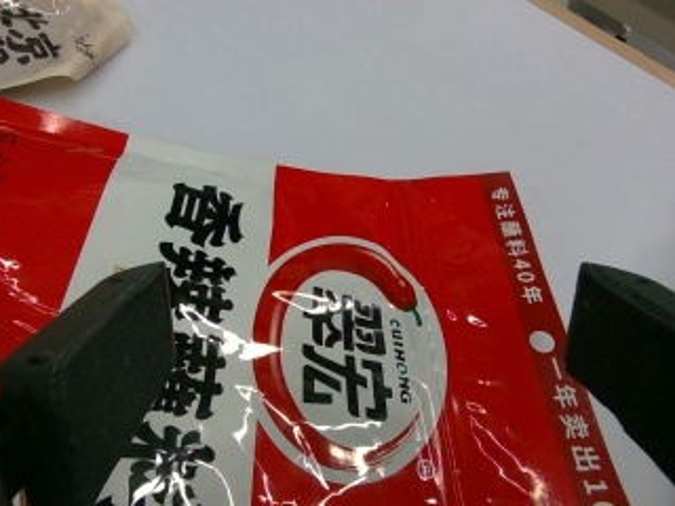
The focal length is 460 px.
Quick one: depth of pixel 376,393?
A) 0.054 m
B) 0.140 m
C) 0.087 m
B
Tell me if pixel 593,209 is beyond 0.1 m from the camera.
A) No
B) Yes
B
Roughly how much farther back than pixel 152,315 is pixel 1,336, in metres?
0.025 m
